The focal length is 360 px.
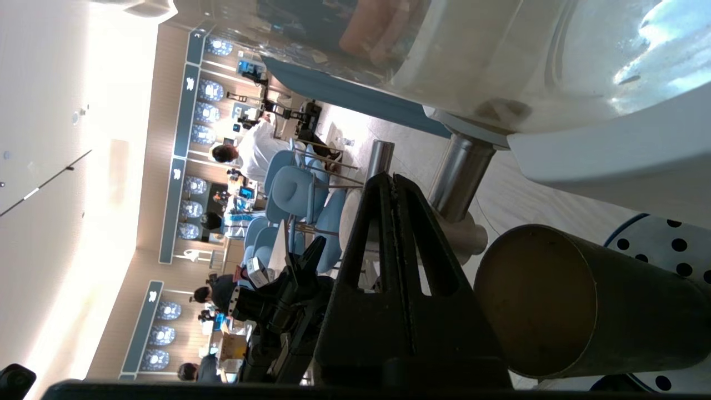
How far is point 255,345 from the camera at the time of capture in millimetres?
748

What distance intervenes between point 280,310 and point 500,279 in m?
0.558

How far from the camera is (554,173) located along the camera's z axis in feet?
0.316

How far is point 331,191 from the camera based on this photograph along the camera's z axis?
9.828 ft

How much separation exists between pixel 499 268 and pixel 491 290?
1.7 cm

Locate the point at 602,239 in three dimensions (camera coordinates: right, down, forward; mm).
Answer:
(200, 32, 288)

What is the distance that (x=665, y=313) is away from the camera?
200 millimetres

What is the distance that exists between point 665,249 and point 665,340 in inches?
3.08

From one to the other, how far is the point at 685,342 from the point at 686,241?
70 millimetres

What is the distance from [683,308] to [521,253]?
0.303 feet

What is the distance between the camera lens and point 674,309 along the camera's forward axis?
0.204 meters

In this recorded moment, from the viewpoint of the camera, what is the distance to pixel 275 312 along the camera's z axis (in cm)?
71.7

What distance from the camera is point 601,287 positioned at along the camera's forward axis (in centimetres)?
18.2

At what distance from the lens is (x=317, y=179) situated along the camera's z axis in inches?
114.86

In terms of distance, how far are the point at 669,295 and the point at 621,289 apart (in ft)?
0.153

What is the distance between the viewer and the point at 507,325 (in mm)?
241

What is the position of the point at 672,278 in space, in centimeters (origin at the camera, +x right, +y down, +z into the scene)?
(19.9, 4.9, 22.2)

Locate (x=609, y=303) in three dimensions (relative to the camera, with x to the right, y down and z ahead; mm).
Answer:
(130, 52, 181)
